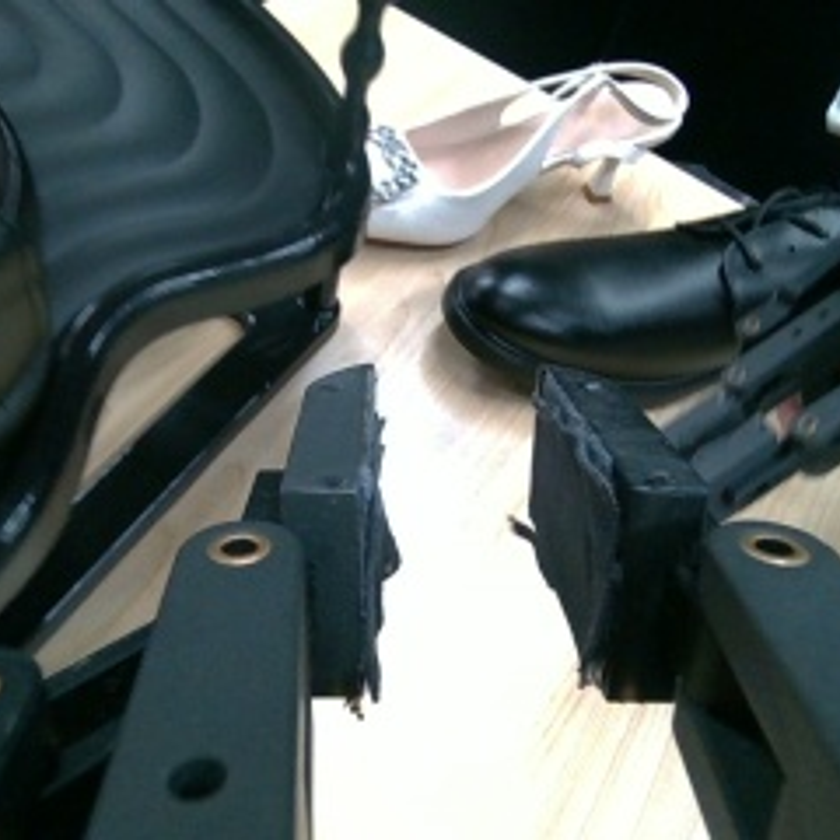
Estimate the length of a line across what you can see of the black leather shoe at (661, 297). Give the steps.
True size: about 8.3 cm
Edge pixels: (648, 231), (681, 389)
Size in pixels = sqrt((681 - 648)^2 + (389 - 231)^2) = 161 px
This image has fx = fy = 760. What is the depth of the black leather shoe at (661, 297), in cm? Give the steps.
Depth = focal length * true size / size in pixels = 760 * 8.3 / 161 = 39.2 cm
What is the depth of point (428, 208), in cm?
40.8
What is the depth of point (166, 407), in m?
0.336
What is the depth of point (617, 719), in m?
0.303
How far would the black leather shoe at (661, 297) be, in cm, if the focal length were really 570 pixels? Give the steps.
Depth = focal length * true size / size in pixels = 570 * 8.3 / 161 = 29.4 cm
